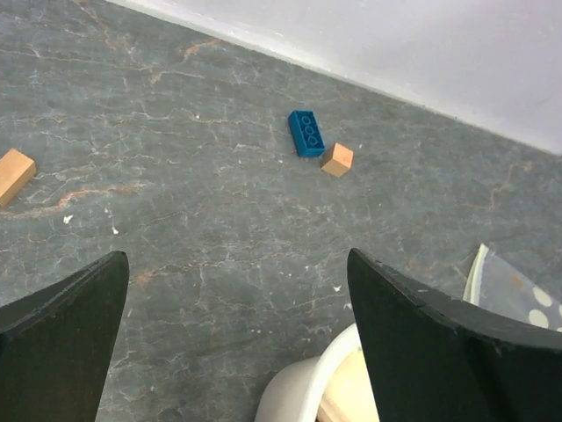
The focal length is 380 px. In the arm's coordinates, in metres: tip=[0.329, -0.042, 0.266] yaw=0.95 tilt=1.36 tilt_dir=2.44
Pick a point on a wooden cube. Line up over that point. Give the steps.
Wooden cube: pixel (6, 178)
Going straight down, the gripper lands at: (145, 344)
Error right in the picture ≈ -0.146 m
Error up in the picture ≈ 0.138 m
Picture right, in the arm's axes = (cos(yaw), sin(yaw)) = (cos(0.95), sin(0.95)) = (0.582, 0.813)
Picture up, in the arm's axes = (-sin(yaw), cos(yaw)) = (-0.813, 0.582)
Move = error right * picture right + error up * picture up = -0.146 * (0.582, 0.813) + 0.138 * (-0.813, 0.582) = (-0.197, -0.038) m
Target = tip + move = (0.329, -0.042) + (-0.197, -0.038) = (0.132, -0.080) m
Length of the move = sqrt((-0.197)^2 + (-0.038)^2) = 0.201 m
Lined up to begin with (within 0.02 m)? 0.201 >= 0.02, so no
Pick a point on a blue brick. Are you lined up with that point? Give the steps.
Blue brick: pixel (304, 123)
Going straight down, the gripper lands at: (145, 344)
Error right in the picture ≈ 0.178 m
Error up in the picture ≈ 0.292 m
Picture right, in the arm's axes = (cos(yaw), sin(yaw)) = (cos(0.95), sin(0.95)) = (0.582, 0.813)
Picture up, in the arm's axes = (-sin(yaw), cos(yaw)) = (-0.813, 0.582)
Move = error right * picture right + error up * picture up = 0.178 * (0.582, 0.813) + 0.292 * (-0.813, 0.582) = (-0.134, 0.315) m
Target = tip + move = (0.329, -0.042) + (-0.134, 0.315) = (0.195, 0.273) m
Length of the move = sqrt((-0.134)^2 + 0.315^2) = 0.342 m
Lined up (within 0.02 m)? 0.342 >= 0.02, so no
